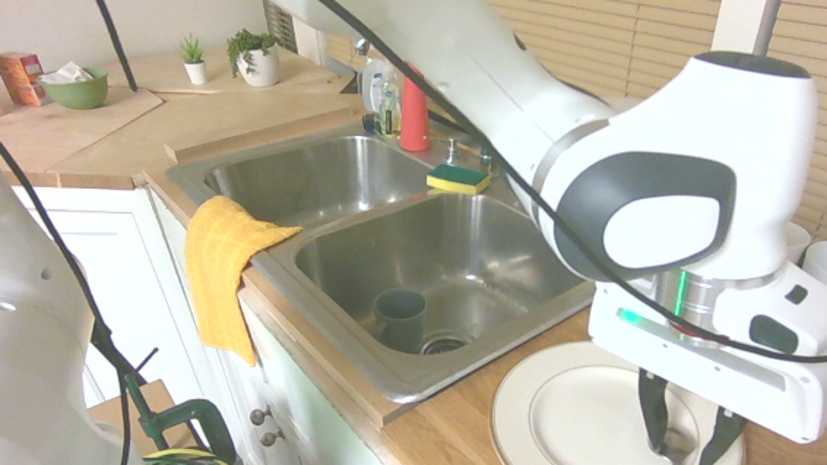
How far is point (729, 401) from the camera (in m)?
0.44
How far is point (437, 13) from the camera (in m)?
0.35
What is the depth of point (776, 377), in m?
0.40
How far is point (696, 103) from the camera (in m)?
0.33
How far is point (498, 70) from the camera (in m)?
0.39
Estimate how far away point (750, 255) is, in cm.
36.9
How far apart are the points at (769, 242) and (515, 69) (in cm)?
20.2
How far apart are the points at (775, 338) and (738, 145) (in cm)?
12.8
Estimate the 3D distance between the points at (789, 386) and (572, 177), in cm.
21.6
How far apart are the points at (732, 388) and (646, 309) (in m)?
0.09
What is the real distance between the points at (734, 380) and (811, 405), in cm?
5.5
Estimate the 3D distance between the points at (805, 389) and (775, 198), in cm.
13.0
